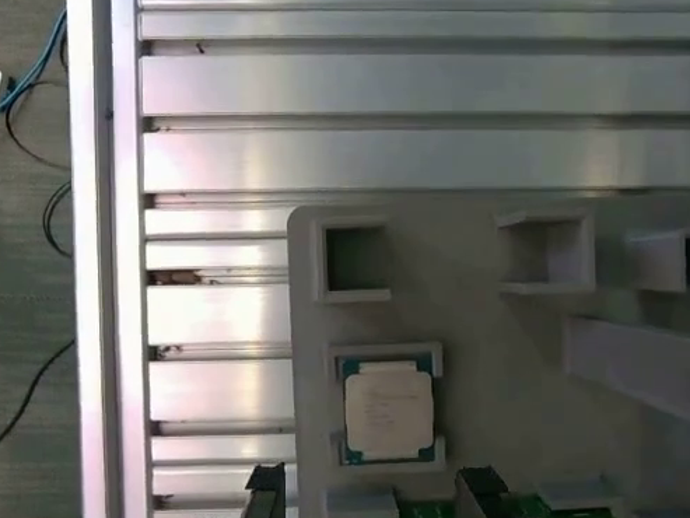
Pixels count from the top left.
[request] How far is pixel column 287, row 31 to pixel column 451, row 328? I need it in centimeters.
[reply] The distance is about 17.6 centimeters.
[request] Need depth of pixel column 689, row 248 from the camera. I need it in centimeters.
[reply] 27.0 centimeters.
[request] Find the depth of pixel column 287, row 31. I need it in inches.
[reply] About 11.4 inches from the camera.
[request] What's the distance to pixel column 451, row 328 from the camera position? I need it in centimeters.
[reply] Close to 28.6 centimeters.
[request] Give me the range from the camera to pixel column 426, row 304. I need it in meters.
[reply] Around 0.286 meters.
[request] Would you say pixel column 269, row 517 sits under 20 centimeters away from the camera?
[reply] yes
